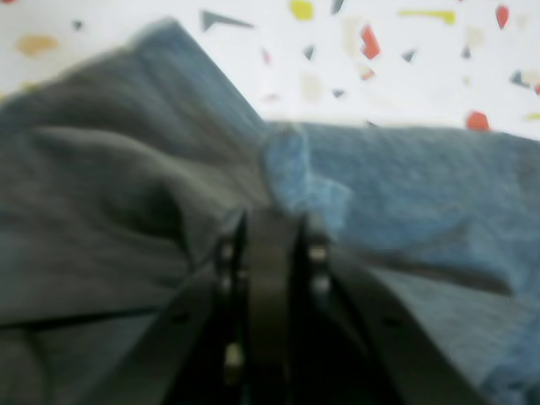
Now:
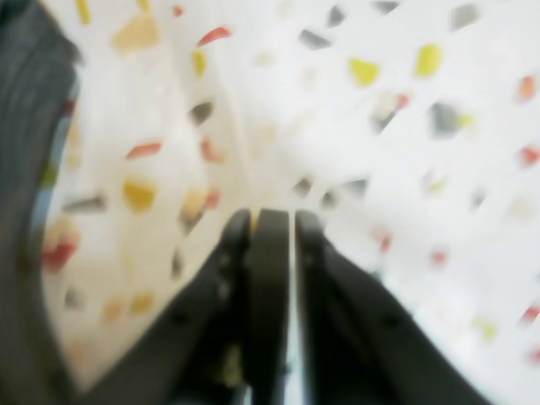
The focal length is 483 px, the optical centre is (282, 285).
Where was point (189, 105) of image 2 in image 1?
hidden
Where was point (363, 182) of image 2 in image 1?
hidden
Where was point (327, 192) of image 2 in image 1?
hidden
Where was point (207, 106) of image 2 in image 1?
hidden
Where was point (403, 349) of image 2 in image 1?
on the gripper
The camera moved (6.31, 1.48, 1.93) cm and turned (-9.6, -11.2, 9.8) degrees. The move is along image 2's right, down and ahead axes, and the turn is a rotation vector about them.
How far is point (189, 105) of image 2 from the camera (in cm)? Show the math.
In image 1: hidden, so can't triangulate
Depth ≈ 18.1 cm
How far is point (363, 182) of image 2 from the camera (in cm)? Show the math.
In image 1: hidden, so can't triangulate
Depth ≈ 18.5 cm
